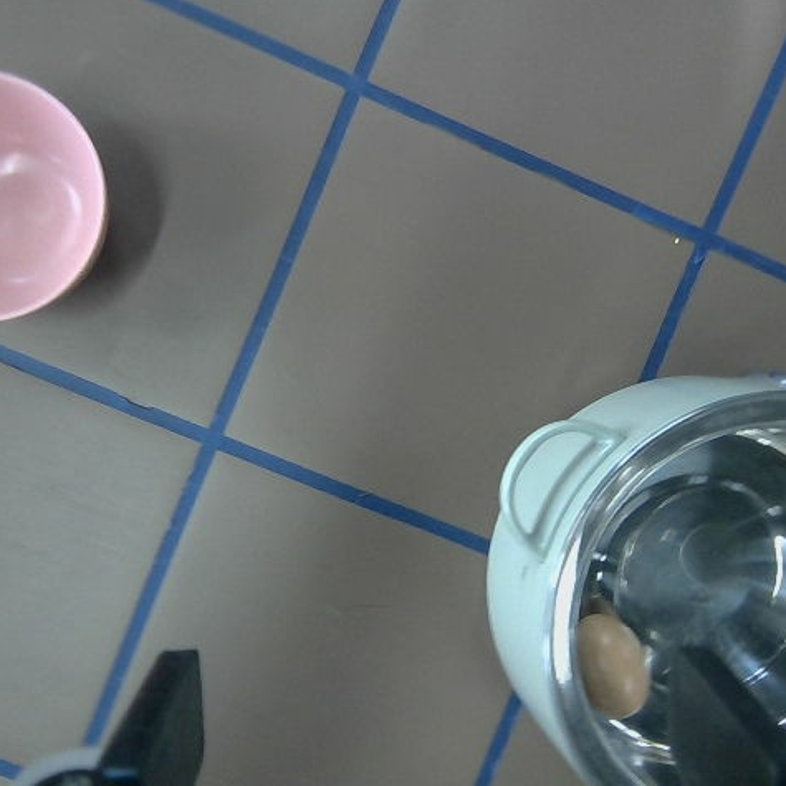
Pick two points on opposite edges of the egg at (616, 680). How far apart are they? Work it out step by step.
Physical size ~ 5.6 cm
Edges: (602, 615), (624, 717)
Size in pixels = sqrt((624 - 602)**2 + (717 - 615)**2) = 104 px
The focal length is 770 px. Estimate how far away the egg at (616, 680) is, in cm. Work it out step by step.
Distance from the camera = focal length * physical size / size in pixels = 770 * 5.6 / 104 = 41.5 cm
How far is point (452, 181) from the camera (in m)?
0.484
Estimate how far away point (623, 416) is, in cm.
40.2
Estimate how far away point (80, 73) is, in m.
0.470
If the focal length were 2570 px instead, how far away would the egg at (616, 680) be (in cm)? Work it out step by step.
Distance from the camera = focal length * physical size / size in pixels = 2570 * 5.6 / 104 = 138.4 cm
